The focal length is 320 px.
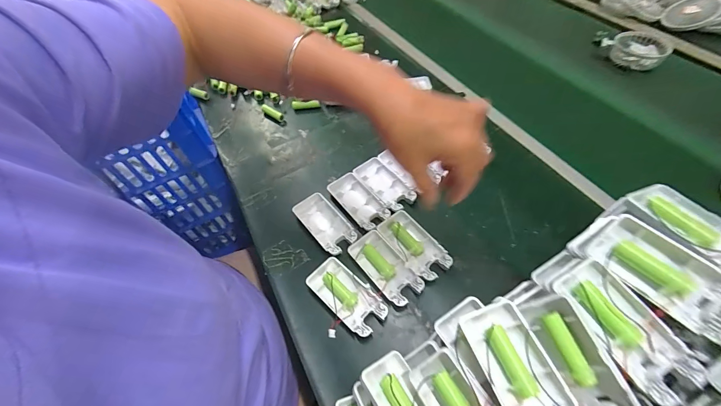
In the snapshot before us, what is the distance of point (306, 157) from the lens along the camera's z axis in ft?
1.659

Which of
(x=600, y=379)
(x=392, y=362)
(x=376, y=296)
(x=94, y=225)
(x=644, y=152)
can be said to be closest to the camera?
(x=94, y=225)

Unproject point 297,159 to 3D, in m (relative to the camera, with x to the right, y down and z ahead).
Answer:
(-0.101, -0.069, 0.504)

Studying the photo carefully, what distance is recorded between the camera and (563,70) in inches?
27.38

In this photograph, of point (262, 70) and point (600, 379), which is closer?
point (600, 379)

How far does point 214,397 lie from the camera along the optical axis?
232mm

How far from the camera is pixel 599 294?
0.767 ft

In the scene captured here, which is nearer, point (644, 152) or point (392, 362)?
point (392, 362)

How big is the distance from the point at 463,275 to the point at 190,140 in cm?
43.3

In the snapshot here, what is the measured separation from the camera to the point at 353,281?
363mm

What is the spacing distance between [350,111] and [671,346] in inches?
19.19

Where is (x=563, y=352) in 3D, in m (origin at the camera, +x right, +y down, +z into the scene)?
(0.143, 0.105, 0.223)

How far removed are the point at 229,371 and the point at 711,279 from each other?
365 millimetres

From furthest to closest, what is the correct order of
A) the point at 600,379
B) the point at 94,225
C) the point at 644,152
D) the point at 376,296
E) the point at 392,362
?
the point at 644,152, the point at 376,296, the point at 392,362, the point at 600,379, the point at 94,225

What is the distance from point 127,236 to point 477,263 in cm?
34.2

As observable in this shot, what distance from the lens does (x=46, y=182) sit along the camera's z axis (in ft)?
0.560

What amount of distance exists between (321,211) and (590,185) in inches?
14.68

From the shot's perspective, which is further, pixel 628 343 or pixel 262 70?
pixel 262 70

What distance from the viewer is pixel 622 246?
0.803 ft

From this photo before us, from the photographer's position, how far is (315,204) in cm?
43.8

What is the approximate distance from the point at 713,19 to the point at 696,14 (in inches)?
1.14

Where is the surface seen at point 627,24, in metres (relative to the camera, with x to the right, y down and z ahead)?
(0.595, -0.397, 0.706)

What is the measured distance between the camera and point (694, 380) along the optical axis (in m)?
0.205
